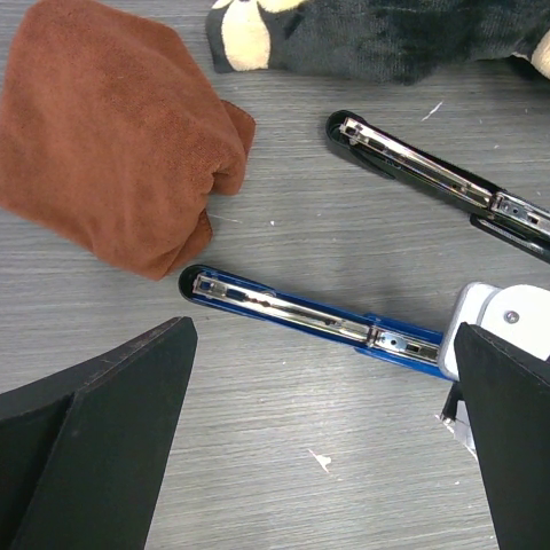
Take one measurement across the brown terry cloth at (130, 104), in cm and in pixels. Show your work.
Physical size ≈ 15.8 cm
Opposite edges: (65, 236), (169, 28)
Size in the image = sqrt((169 - 65)^2 + (236 - 28)^2) = 233 px
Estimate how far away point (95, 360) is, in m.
0.103
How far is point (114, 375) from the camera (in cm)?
9.4
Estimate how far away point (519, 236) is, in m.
0.363
